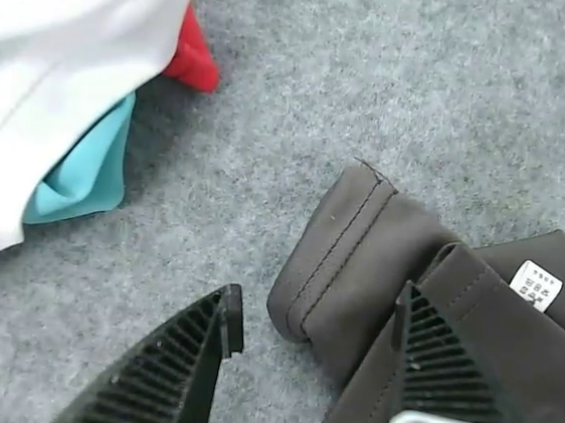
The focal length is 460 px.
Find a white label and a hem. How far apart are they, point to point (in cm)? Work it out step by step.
White label: pixel (535, 284), depth ≈ 14.9 cm
Hem: pixel (341, 238), depth ≈ 15.6 cm
Difference in the image plane ≈ 6.3 cm
Depth difference = 15.6 - 14.9 = 0.7 cm
Distance = √(difference in the image plane² + depth difference²) = √(6.3² + 0.7²) = 6.3 cm
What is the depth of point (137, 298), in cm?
16.2
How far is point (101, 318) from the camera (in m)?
0.161
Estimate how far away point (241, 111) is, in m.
0.167
